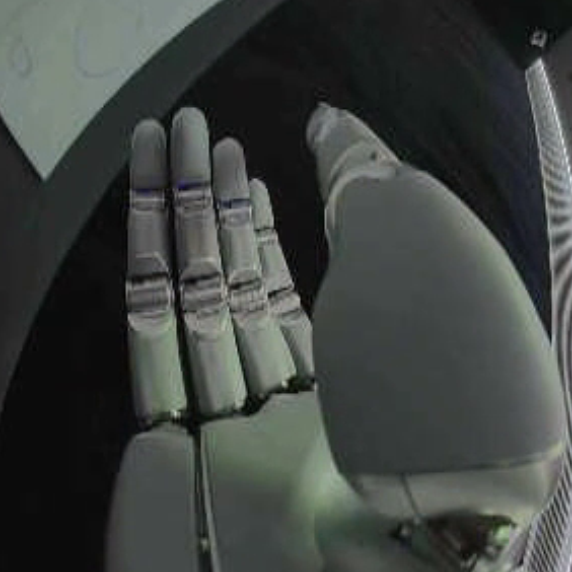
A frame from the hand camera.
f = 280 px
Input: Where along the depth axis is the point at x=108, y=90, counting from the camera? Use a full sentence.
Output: The range from the camera to the point at x=108, y=90 is 18.5 centimeters.
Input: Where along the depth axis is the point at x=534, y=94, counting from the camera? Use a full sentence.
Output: The range from the camera to the point at x=534, y=94 is 161.6 centimeters.
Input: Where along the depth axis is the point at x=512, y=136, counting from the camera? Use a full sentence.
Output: The range from the camera to the point at x=512, y=136 is 127.7 centimeters.
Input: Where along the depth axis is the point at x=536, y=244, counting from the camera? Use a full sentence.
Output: The range from the camera to the point at x=536, y=244 is 113.2 centimeters.
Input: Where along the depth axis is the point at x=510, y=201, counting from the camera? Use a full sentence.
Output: The range from the camera to the point at x=510, y=201 is 110.2 centimeters.
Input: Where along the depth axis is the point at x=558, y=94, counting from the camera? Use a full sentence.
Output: The range from the camera to the point at x=558, y=94 is 137.6 centimeters.
